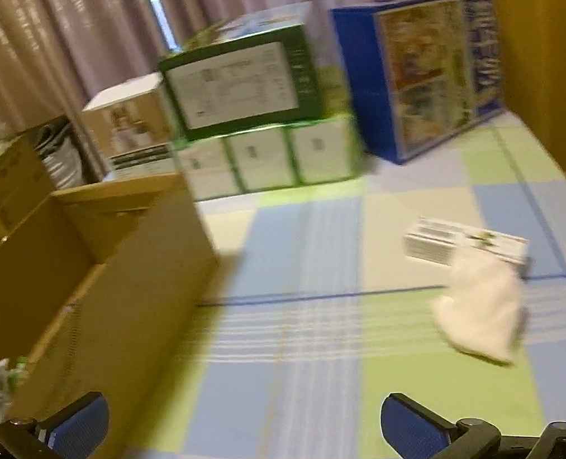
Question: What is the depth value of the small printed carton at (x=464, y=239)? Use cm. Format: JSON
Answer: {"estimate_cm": 39.7}

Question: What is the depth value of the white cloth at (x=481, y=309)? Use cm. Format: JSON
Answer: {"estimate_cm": 31.9}

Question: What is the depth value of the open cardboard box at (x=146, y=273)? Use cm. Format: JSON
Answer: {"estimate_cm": 36.2}

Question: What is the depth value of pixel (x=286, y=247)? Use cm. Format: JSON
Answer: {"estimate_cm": 49.6}

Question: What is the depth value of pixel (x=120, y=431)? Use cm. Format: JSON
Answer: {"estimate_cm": 31.1}

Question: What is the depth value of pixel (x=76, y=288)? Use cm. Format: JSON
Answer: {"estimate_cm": 52.7}

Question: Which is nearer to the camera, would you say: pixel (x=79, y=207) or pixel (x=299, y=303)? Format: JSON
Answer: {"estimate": "pixel (x=299, y=303)"}

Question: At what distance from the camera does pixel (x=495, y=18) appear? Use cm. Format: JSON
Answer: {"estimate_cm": 57.2}

